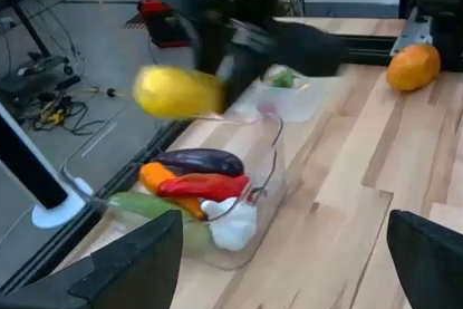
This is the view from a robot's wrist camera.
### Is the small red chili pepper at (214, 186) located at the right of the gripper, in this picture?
No

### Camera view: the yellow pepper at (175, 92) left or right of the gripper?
left

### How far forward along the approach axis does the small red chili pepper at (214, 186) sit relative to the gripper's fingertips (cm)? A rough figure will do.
31

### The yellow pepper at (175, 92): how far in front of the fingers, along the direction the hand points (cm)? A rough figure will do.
19

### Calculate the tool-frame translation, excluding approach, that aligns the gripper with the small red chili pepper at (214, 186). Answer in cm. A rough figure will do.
left 6, down 13

